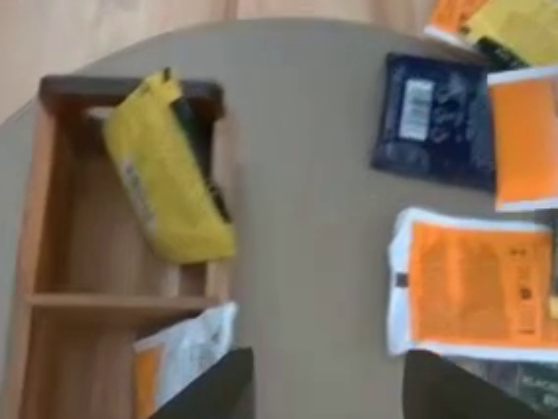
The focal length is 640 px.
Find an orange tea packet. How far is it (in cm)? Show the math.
Pixel: (468, 264)
Opposite edges: (390, 281), (549, 288)
Apparent size = sqrt((549 - 390)^2 + (288 - 281)^2) = 159 px
Physical size: about 7.3 cm
Depth = focal length * physical size / apparent size = 640 * 7.3 / 159 = 29.4 cm
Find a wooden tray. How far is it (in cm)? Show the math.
Pixel: (79, 364)
Opposite edges: (16, 284), (207, 307)
Apparent size = sqrt((207 - 16)^2 + (307 - 284)^2) = 192 px
Physical size: about 7.1 cm
Depth = focal length * physical size / apparent size = 640 * 7.1 / 192 = 23.7 cm
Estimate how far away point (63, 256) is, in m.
0.264
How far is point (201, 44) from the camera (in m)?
0.318
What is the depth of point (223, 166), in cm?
24.3
